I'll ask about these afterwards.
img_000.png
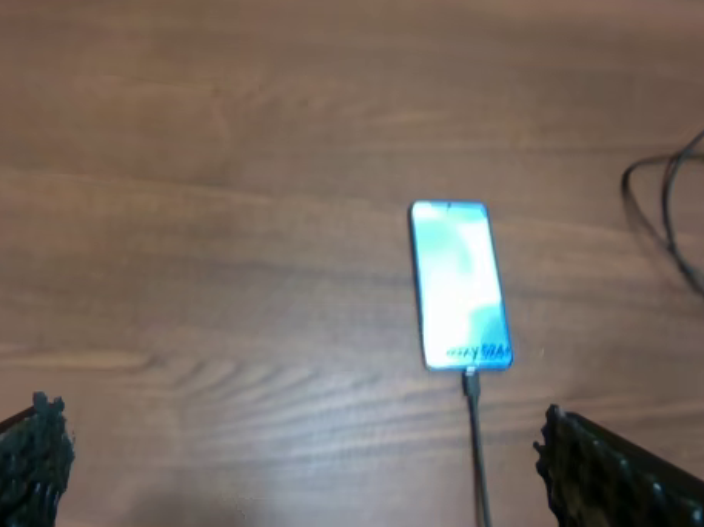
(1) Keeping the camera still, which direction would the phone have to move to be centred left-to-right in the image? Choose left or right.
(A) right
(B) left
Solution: (B) left
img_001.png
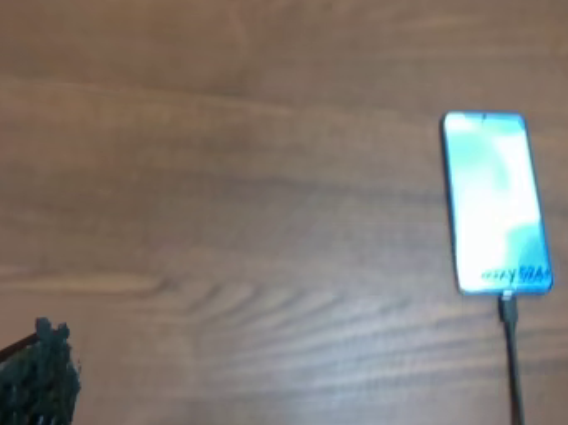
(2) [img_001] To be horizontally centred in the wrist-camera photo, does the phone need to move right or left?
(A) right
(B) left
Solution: (B) left
